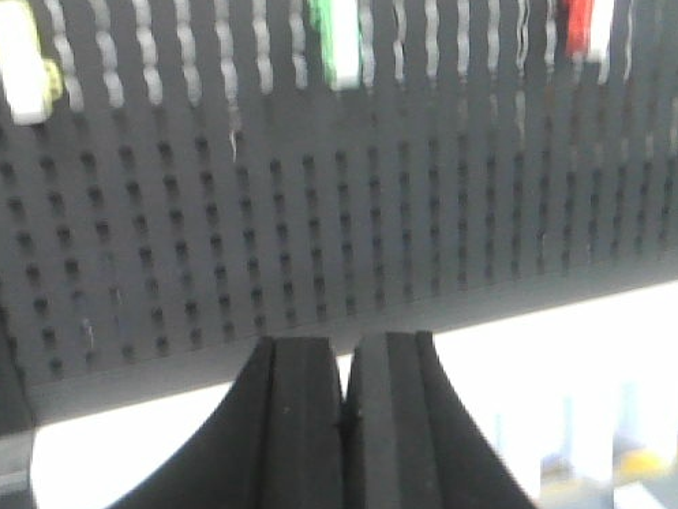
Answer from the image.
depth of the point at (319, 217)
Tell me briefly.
I'd estimate 327mm.
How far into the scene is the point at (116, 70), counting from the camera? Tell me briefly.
Around 277mm.
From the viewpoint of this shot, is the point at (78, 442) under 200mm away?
no
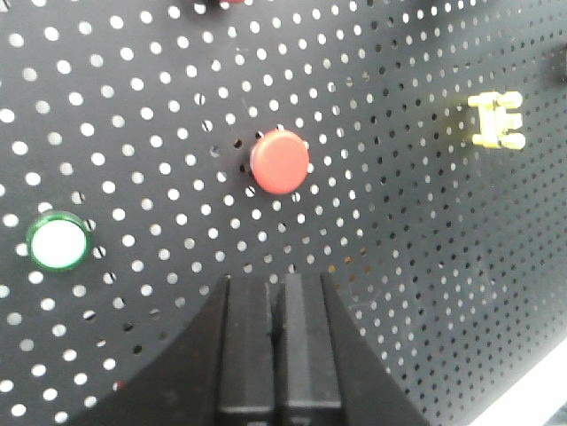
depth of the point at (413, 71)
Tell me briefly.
I'd estimate 340mm.
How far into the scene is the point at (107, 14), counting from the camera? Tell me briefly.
Around 232mm.
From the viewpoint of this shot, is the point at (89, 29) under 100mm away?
no
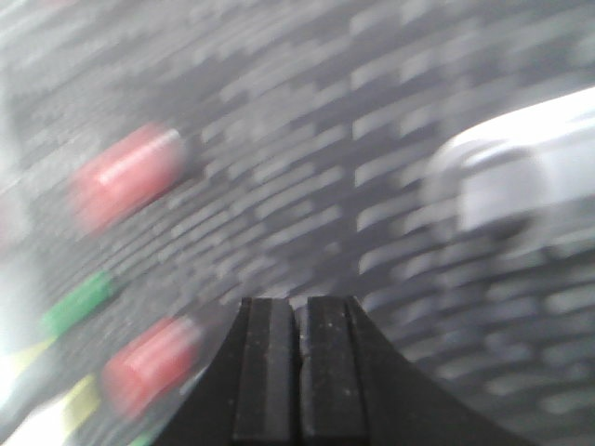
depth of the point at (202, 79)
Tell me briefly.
I'd estimate 234mm.
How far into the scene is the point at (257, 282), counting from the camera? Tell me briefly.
Around 240mm.
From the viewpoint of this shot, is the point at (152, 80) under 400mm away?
yes
